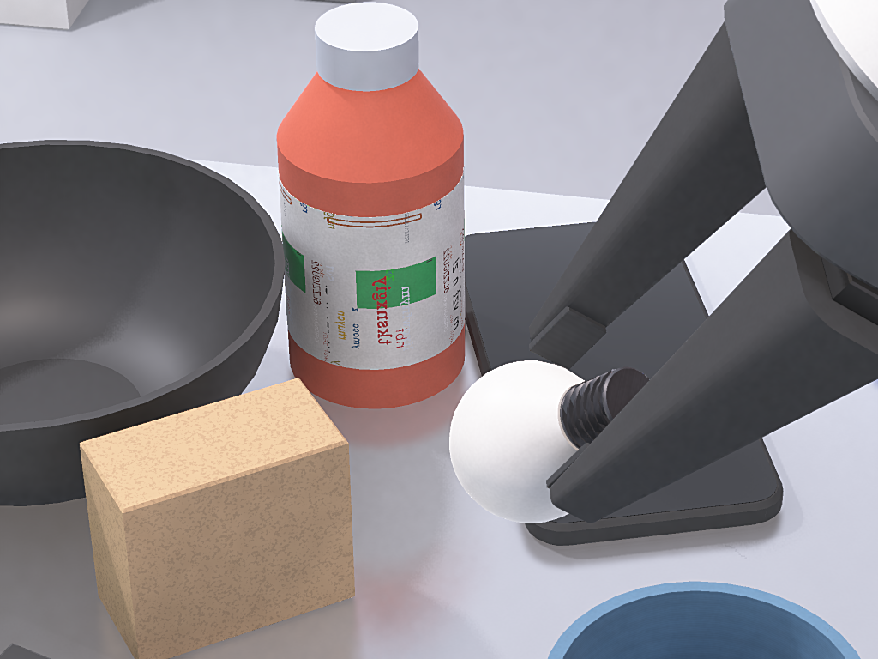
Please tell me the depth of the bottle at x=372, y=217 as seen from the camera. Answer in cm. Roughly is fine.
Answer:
71 cm
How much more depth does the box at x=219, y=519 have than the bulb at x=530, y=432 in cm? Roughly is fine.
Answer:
8 cm
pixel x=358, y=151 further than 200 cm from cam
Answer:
No
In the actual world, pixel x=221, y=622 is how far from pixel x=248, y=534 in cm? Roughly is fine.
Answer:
3 cm
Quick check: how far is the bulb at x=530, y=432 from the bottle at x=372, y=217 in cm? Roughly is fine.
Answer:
17 cm
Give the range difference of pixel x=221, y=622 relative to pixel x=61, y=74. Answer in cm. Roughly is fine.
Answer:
-178 cm
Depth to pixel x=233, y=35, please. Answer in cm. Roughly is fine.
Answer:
250 cm
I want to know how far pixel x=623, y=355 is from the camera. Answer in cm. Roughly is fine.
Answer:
76 cm
